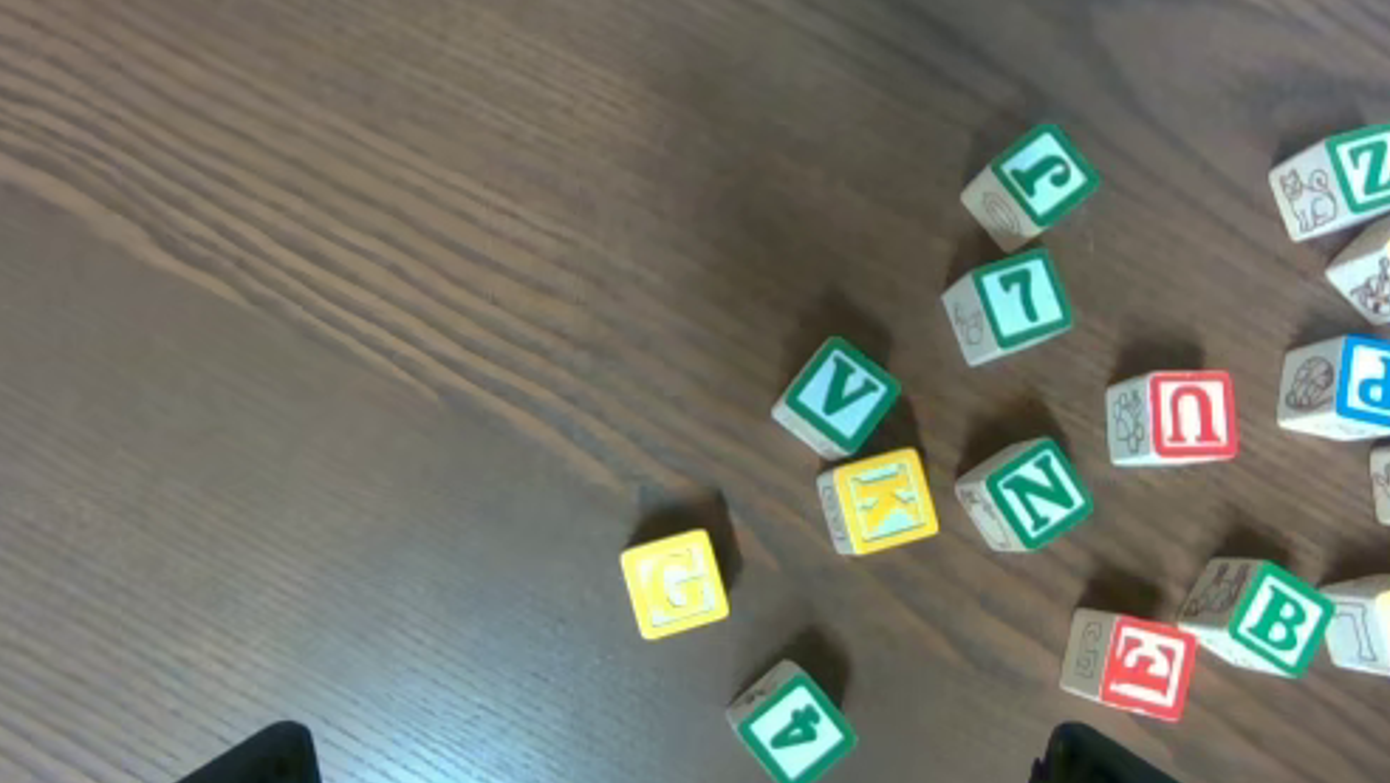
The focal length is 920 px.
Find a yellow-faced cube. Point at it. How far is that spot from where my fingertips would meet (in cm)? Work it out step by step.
Where the fingertips would meet: pixel (661, 778), depth ≈ 9.5 cm
Yellow-faced cube: pixel (673, 569), depth ≈ 30.4 cm
Forward = object depth - fingertip depth = 30.4 - 9.5 = 20.9 cm
Right of the fingertips ≈ 0.2 cm
Down from the fingertips ≈ 0.5 cm
Total distance = √(forward² + right² + down²) = √(20.9² + 0.2² + 0.5²) = 20.9 cm
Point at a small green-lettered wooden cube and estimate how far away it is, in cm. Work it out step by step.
Location: (1007, 301)
Opposite edges: (952, 326), (1061, 286)
Apparent size = √((1061 - 952)² + (326 - 286)²) = 116 px
Real size ≈ 3.9 cm
Depth = focal length × real size / apparent size = 920 × 3.9 / 116 = 30.9 cm
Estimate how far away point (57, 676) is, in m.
0.322
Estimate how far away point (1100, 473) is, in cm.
34.3
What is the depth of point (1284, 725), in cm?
33.7
